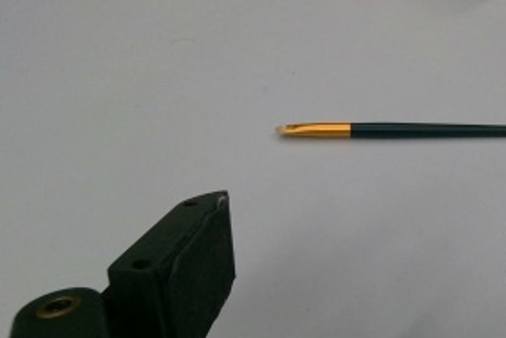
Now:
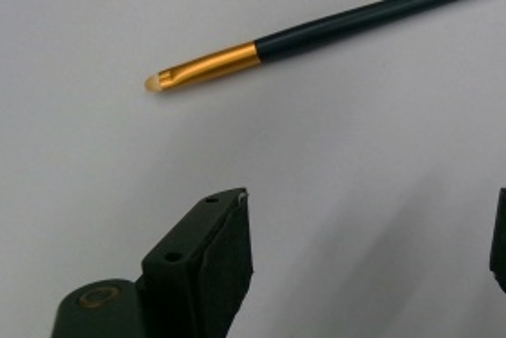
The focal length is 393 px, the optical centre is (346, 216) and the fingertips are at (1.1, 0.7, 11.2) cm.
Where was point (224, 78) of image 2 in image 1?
[324, 139]
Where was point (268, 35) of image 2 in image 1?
[361, 122]
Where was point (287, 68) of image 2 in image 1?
[365, 144]
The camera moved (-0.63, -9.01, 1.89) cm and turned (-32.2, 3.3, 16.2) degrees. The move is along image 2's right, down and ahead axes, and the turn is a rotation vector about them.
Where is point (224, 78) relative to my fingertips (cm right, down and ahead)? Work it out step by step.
Same point in image 1: (324, 139)
Lens distortion: small
Without the rotation = (324, 139) rotated by (32.2, -3.3, -16.2) degrees = (223, -133)
Disparity in y = -133 - 78 = -211 px
Pixels from centre = -133 - 216 = -349 px
Depth = (focal length * move down - pixels from centre * move ahead) / disparity = (393 * (-9.01) - (-349) * 1.89) / (-211) = (-3540.93 - (-659.61)) / (-211) = -2881.32 / (-211) = 13.7 cm
Right of the camera = (x - centre x) * depth / focal length = (224 - 346) * 13.7 / 393 = -4.3 cm
Down from the camera = (y - centre y) * depth / focal length = (78 - 216) * 13.7 / 393 = -4.8 cm
Offset = (right, down, depth) - fingertips = (-4.3, -4.8, 13.7) - (1.1, 0.7, 11.2) = (-5.4, -5.5, 2.5) cm
Between the fingers? no
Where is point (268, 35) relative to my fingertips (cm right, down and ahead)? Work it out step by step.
Same point in image 1: (361, 122)
Lens distortion: small
Without the rotation = (361, 122) rotated by (32.2, -3.3, -16.2) degrees = (262, -179)
Disparity in y = -179 - 35 = -214 px
Pixels from centre = -179 - 216 = -395 px
Depth = (focal length * move down - pixels from centre * move ahead) / disparity = (393 * (-9.01) - (-395) * 1.89) / (-214) = (-3540.93 - (-746.55)) / (-214) = -2794.38 / (-214) = 13.1 cm
Right of the camera = (x - centre x) * depth / focal length = (268 - 346) * 13.1 / 393 = -2.6 cm
Down from the camera = (y - centre y) * depth / focal length = (35 - 216) * 13.1 / 393 = -6.0 cm
Offset = (right, down, depth) - fingertips = (-2.6, -6.0, 13.1) - (1.1, 0.7, 11.2) = (-3.7, -6.7, 1.9) cm
Between the fingers? no
